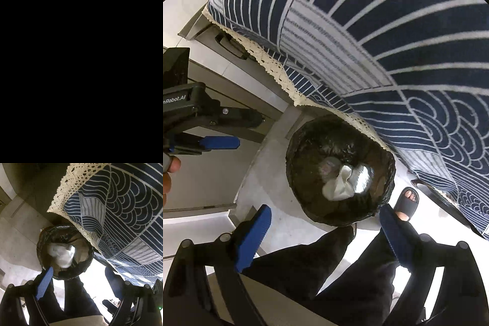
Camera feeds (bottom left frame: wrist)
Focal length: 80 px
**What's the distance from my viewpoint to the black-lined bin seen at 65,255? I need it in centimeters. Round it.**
36 centimeters from the camera.

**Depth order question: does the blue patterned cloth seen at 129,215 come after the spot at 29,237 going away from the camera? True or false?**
False

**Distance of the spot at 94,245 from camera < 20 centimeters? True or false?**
False

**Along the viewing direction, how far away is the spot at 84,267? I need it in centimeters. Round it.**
Estimated at 38 centimeters.

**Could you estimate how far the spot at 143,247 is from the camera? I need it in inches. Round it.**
It's roughly 4 inches from the lens.

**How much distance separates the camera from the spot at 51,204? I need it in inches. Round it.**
I'd estimate 7 inches.

